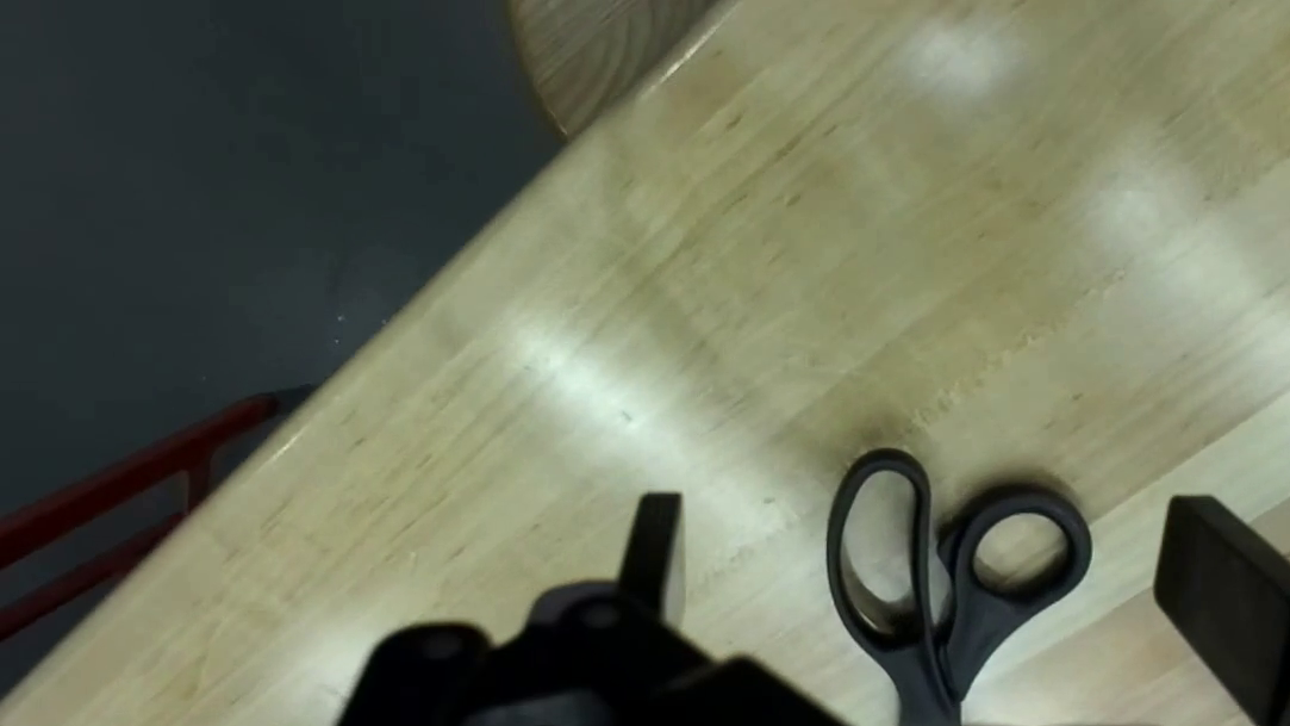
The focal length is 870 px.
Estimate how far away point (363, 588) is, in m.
0.289
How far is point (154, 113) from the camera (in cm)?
125.7
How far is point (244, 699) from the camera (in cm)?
30.6
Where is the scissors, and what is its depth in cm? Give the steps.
Position in the image: (929, 651)
Opposite edges: (836, 490), (1008, 636)
Apparent size = sqrt((1008 - 836)^2 + (636 - 490)^2) = 226 px
Physical size: about 6.9 cm
Depth = focal length * physical size / apparent size = 870 * 6.9 / 226 = 26.6 cm
